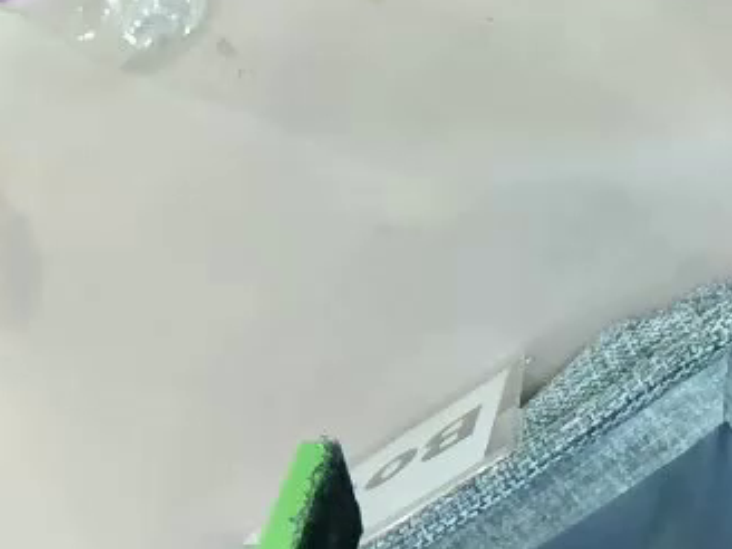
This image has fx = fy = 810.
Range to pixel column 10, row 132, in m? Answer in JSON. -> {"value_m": 0.319}
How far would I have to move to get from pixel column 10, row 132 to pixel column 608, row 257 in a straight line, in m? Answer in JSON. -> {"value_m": 0.246}
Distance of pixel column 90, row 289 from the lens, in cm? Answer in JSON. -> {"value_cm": 30.1}
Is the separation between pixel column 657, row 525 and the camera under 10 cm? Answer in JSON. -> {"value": false}
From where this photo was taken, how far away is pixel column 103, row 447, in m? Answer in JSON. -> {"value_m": 0.297}
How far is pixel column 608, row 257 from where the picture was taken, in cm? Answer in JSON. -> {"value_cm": 23.7}
